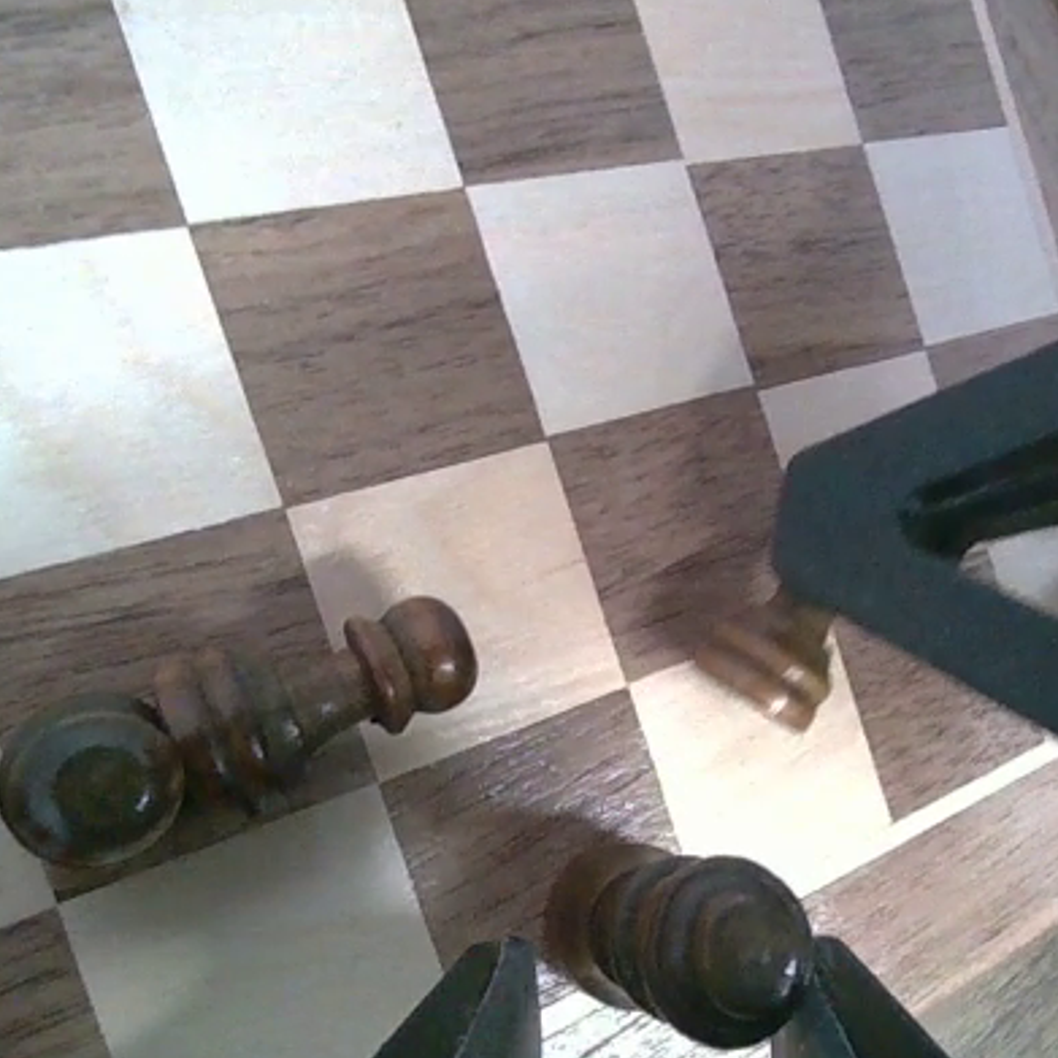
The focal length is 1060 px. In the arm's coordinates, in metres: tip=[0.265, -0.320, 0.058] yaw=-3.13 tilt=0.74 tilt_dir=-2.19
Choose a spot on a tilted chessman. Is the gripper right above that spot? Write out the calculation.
Tilted chessman: at (710, 937)
Spot straight below the gripper: (659, 1001)
Offset right in the image ≈ -0.002 m
Offset up in the image ≈ 0.007 m
Image right, in the arm's axes = (cos(yaw), sin(yaw)) = (cos(-3.13), sin(-3.13)) = (-1.000, -0.012)
Image up, in the arm's axes = (-sin(yaw), cos(yaw)) = (0.012, -1.000)
Move = offset right × image right + offset up × image up = -0.002 × (-1.000, -0.012) + 0.007 × (0.012, -1.000) = (0.002, -0.007) m
New position = tip + move = (0.265, -0.320) + (0.002, -0.007) = (0.267, -0.327) m
Length of the move = √(0.002² + (-0.007)²) = 0.007 m
Lined up (within 0.02 m)? 0.007 < 0.02, so yes
